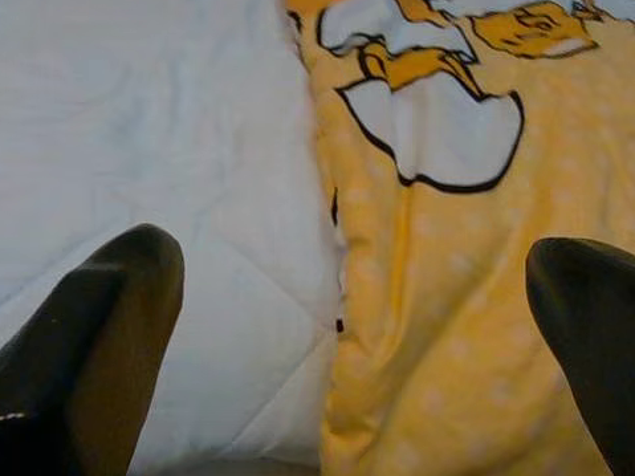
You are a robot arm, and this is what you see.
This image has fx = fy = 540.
(1) Which one's nearer, point (549, 208) or point (157, 332)?
Solution: point (157, 332)
(2) Distance of point (150, 19) from the lens? A rough figure will do.
Solution: 41 centimetres
(3) I'm checking: point (203, 304) further than 30 centimetres from the camera?
Solution: no
(4) Could you estimate how far point (497, 163) is from the camera? A rough figure will do.
Solution: 30 centimetres
(5) between point (578, 35) and point (81, 238) which is further from camera
Solution: point (578, 35)
(6) How far off is point (497, 163) from point (549, 208)? A rough figure will do.
Solution: 4 centimetres
